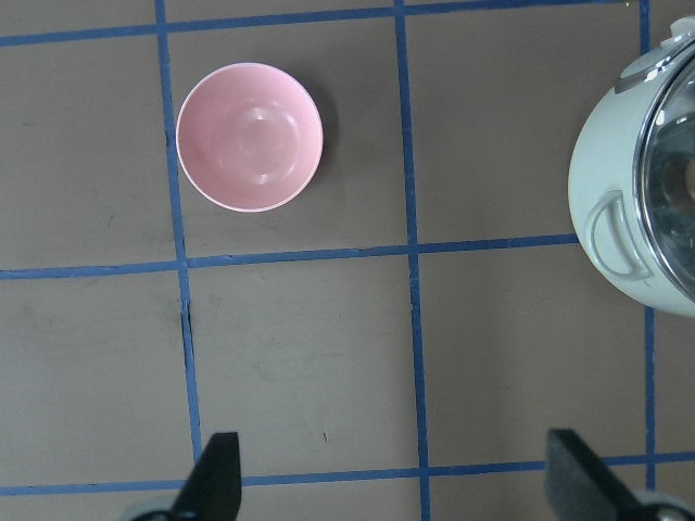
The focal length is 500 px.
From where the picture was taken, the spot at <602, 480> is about 5 in away.
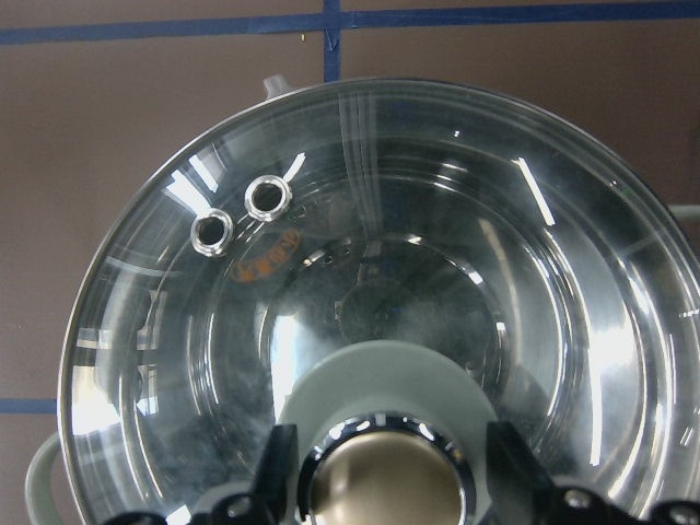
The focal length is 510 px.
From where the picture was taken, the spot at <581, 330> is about 9 in away.
